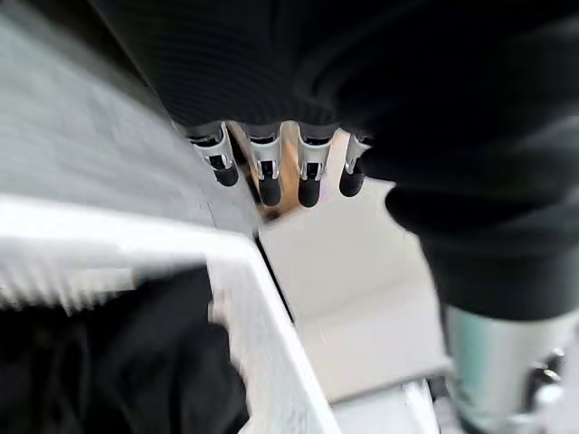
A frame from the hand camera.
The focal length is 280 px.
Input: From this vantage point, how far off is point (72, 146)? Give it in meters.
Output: 0.637 m
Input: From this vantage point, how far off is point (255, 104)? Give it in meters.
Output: 0.074 m
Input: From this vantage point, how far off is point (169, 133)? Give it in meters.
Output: 0.954 m
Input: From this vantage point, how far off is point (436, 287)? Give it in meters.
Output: 0.067 m
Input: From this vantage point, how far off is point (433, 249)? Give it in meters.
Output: 0.060 m
